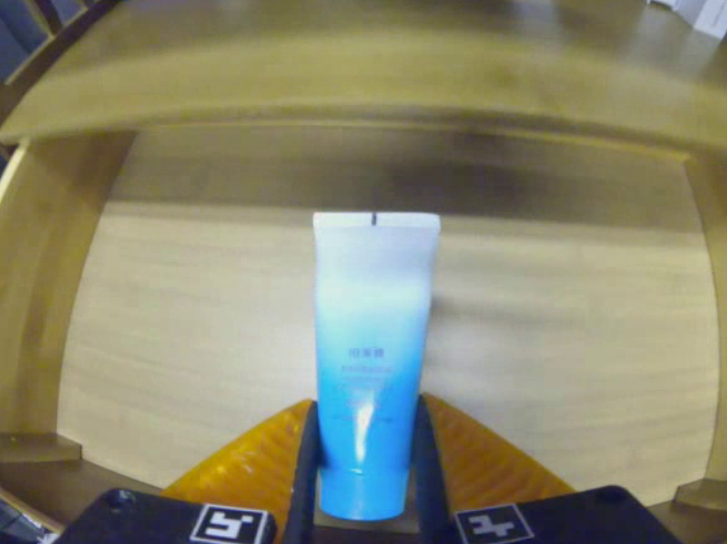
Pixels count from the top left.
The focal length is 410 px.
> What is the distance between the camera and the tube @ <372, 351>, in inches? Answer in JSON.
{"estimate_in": 4.5}
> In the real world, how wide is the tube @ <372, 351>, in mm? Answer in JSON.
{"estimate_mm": 32}
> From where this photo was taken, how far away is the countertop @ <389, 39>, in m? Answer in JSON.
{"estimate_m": 0.178}
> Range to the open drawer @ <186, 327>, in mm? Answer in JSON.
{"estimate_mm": 235}
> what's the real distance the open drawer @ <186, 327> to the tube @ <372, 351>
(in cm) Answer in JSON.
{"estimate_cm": 17.0}
